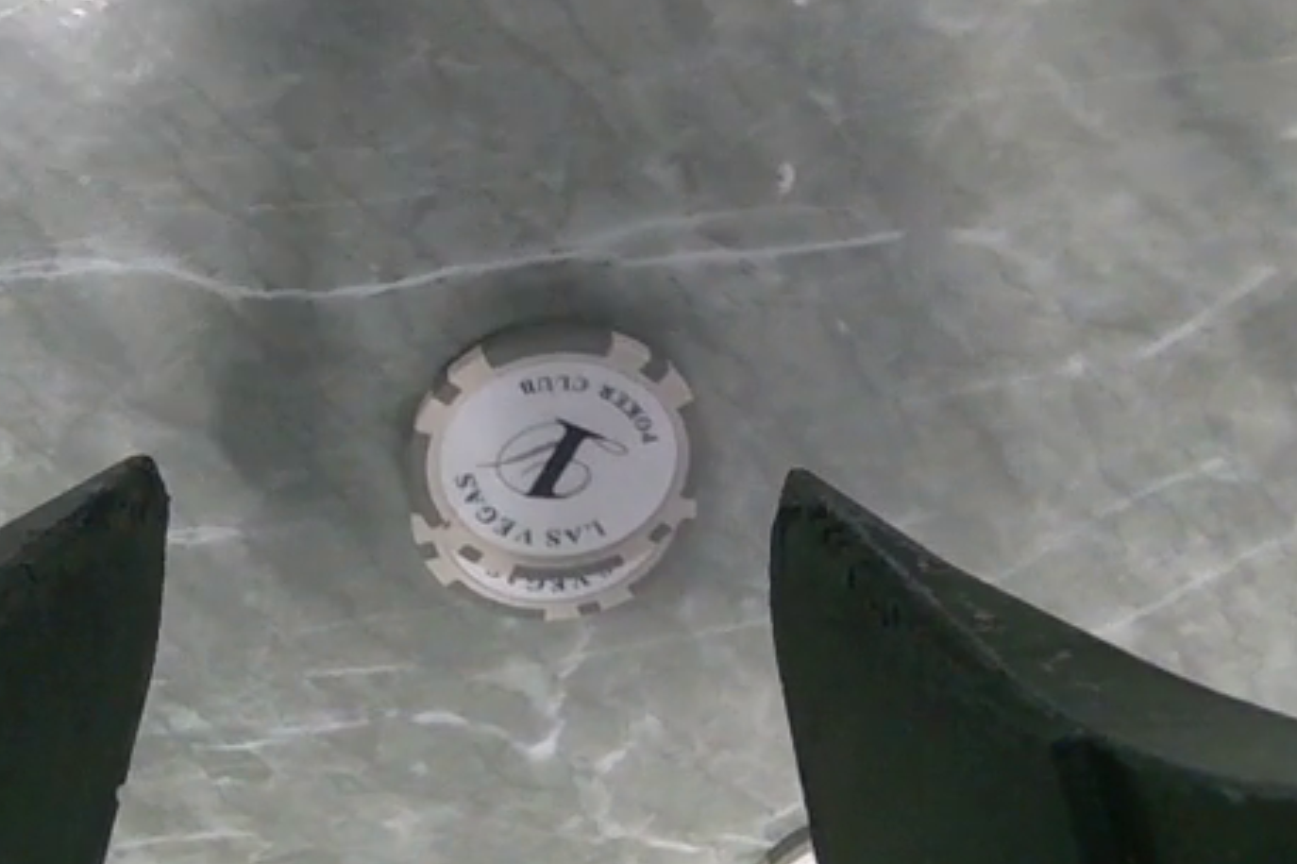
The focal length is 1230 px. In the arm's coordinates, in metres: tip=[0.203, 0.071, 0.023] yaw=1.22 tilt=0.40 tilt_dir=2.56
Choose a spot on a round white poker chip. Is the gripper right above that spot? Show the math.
Round white poker chip: at (550, 426)
Spot straight below the gripper: (462, 427)
Gap right in the image ≈ 0.012 m
Gap up in the image ≈ 0.000 m
Image right, in the arm's axes = (cos(yaw), sin(yaw)) = (cos(1.22), sin(1.22)) = (0.344, 0.939)
Image up, in the arm's axes = (-sin(yaw), cos(yaw)) = (-0.939, 0.344)
Move = gap right · image right + gap up · image up = 0.012 · (0.344, 0.939) + 0.000 · (-0.939, 0.344) = (0.004, 0.011) m
New position = tip + move = (0.203, 0.071) + (0.004, 0.011) = (0.207, 0.082) m
Distance to move = √(0.004² + 0.011²) = 0.012 m
Lined up (within 0.02 m)? 0.012 < 0.02, so yes
